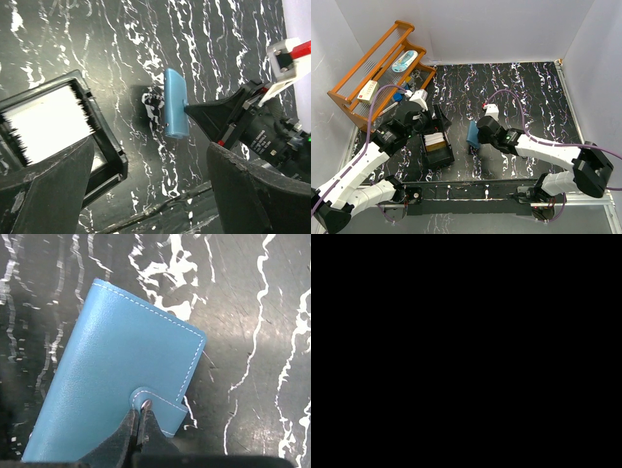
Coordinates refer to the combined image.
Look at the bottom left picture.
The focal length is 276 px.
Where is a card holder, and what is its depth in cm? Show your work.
Position in the image: (119, 374)
Endpoints: (57, 368), (183, 419)
Size in pixels = sqrt((183 - 57)^2 + (419 - 368)^2) = 136 px
True size ≈ 7.7 cm
Depth = focal length * true size / size in pixels = 276 * 7.7 / 136 = 15.6 cm
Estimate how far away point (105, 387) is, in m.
0.145
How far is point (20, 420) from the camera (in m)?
0.244
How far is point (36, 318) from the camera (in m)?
0.230
